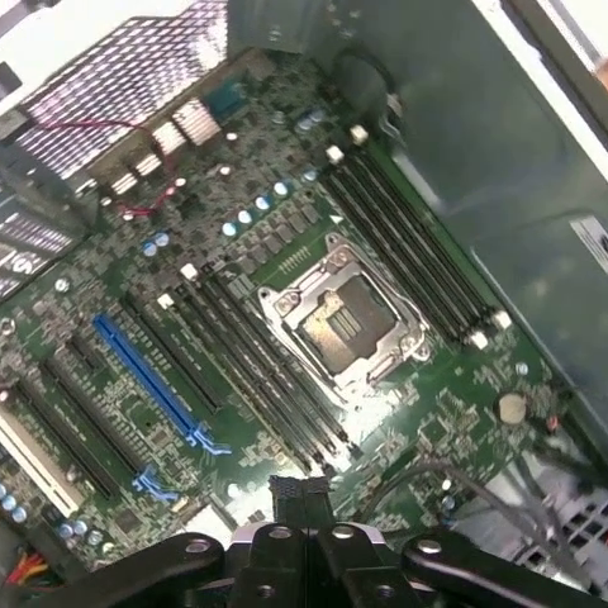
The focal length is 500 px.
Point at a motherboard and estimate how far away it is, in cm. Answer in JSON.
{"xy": [286, 319], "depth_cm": 31.5}
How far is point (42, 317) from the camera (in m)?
0.307
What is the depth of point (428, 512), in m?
0.327
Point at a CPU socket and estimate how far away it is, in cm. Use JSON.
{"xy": [341, 317], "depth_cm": 32.3}
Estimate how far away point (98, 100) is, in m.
0.225
